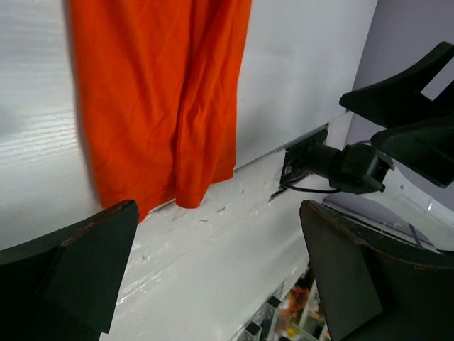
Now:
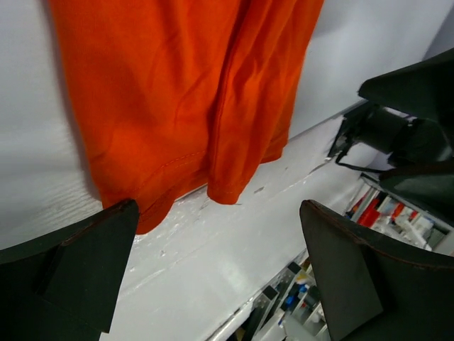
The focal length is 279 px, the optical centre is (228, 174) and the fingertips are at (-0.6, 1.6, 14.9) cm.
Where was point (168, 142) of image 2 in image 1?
[145, 160]
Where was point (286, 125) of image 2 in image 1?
[232, 151]
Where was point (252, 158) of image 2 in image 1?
[205, 172]
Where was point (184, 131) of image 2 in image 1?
[155, 153]
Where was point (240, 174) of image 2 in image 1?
[198, 185]
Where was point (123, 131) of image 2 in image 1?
[115, 150]
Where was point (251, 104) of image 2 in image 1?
[200, 134]
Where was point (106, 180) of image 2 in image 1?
[105, 184]
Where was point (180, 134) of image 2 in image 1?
[152, 155]
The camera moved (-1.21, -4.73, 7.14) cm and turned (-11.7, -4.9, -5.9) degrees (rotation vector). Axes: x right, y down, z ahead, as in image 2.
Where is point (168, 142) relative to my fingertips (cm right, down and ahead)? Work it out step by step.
Match in image 1: (145, 160)
Lens distortion: small
Corrected for the turn = (145, 160) rotated by (11.7, 4.9, 5.9) degrees = (173, 95)
Disparity in y = 95 - 142 = -47 px
Pixels from centre = 95 - 174 = -79 px
Depth = (focal length * move down - pixels from centre * move ahead) / disparity = (279 * (-4.73) - (-79) * 7.14) / (-47) = (-1319.67 - (-564.06)) / (-47) = -755.61 / (-47) = 16.1 cm
Right of the camera = (x - centre x) * depth / focal length = (168 - 228) * 16.1 / 279 = -3.5 cm
Down from the camera = (y - centre y) * depth / focal length = (142 - 174) * 16.1 / 279 = -1.8 cm
From the fingertips = (right, down, depth) - fingertips = (-3.5, -1.8, 16.1) - (-0.6, 1.6, 14.9) = (-2.9, -3.4, 1.2) cm
Would the fingertips close on that exact spot? no
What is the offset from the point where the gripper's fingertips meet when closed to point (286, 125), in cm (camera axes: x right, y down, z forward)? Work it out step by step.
Match in image 1: (232, 151)
Lens distortion: small
Corrected for the turn = (232, 151) rotated by (11.7, 4.9, 5.9) degrees = (262, 93)
Disparity in y = 93 - 125 = -32 px
Pixels from centre = 93 - 174 = -81 px
Depth = (focal length * move down - pixels from centre * move ahead) / disparity = (279 * (-4.73) - (-81) * 7.14) / (-32) = (-1319.67 - (-578.34)) / (-32) = -741.33 / (-32) = 23.2 cm
Right of the camera = (x - centre x) * depth / focal length = (286 - 228) * 23.2 / 279 = 4.8 cm
Down from the camera = (y - centre y) * depth / focal length = (125 - 174) * 23.2 / 279 = -4.1 cm
From the fingertips = (right, down, depth) - fingertips = (4.8, -4.1, 23.2) - (-0.6, 1.6, 14.9) = (5.4, -5.7, 8.3) cm
Would the fingertips close on that exact spot? no
